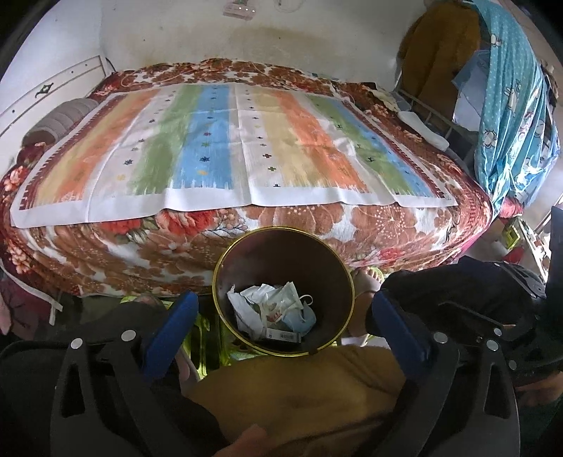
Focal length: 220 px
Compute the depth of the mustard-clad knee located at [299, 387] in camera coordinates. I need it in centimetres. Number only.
28.8
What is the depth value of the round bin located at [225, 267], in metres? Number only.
0.376
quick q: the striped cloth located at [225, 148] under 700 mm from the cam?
yes
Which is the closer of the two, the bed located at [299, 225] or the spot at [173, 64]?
bed located at [299, 225]
